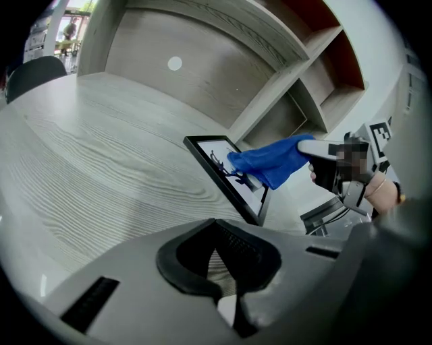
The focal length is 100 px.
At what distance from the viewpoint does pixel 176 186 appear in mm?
122

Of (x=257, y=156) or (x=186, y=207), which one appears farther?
(x=257, y=156)

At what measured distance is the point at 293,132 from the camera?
0.398 metres

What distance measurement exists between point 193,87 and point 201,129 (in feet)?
0.608

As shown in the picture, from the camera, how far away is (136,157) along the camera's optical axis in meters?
0.110

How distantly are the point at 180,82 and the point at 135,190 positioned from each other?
1.251 ft

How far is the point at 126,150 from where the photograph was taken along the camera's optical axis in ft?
0.348

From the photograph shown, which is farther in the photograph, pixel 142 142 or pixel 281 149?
pixel 281 149

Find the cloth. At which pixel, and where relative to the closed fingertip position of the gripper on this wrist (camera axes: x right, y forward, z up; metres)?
(269,158), offset (0.089, 0.065, 0.077)

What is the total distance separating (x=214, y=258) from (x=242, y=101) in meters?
0.435

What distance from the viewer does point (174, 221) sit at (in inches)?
3.77

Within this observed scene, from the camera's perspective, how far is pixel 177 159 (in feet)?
0.490

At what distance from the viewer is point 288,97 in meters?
0.294

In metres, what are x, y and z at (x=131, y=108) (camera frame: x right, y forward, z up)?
(-0.177, 0.155, 0.132)

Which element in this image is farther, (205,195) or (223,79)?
(223,79)

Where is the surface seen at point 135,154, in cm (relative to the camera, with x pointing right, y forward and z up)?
(-10.5, 11.1, 2.2)

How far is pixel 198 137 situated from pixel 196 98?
228 mm

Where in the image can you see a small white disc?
(175, 64)

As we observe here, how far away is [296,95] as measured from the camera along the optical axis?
28.1 cm
